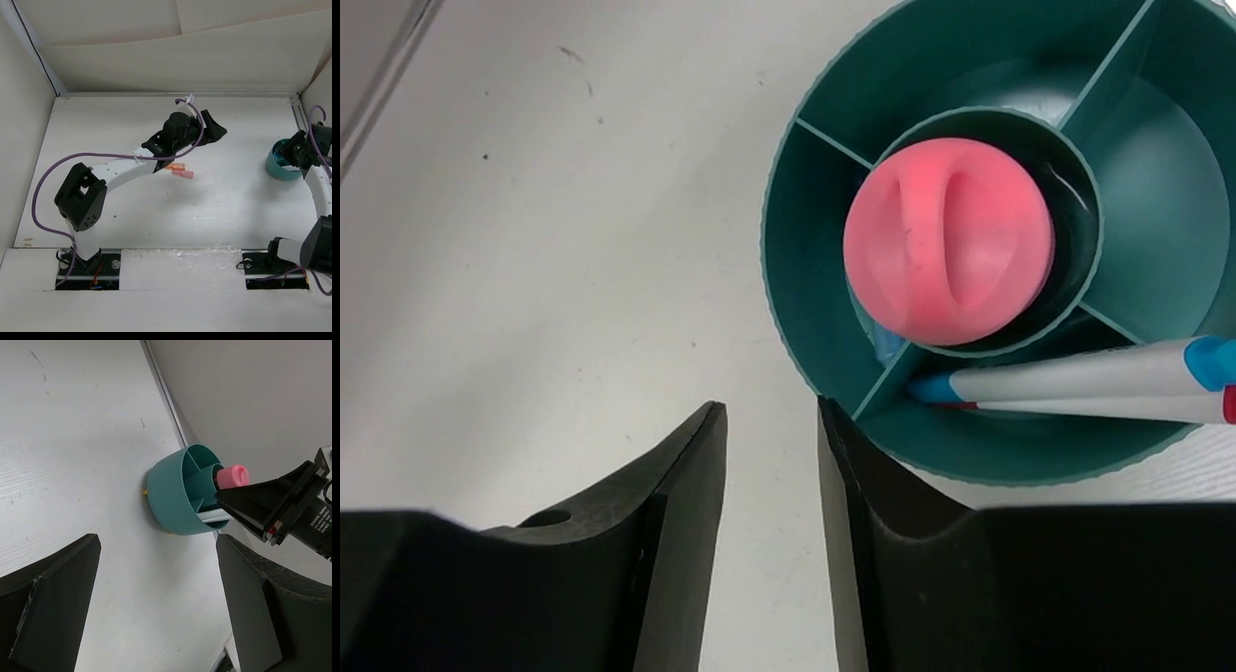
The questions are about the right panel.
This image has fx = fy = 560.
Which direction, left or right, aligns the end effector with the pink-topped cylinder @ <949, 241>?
Right.
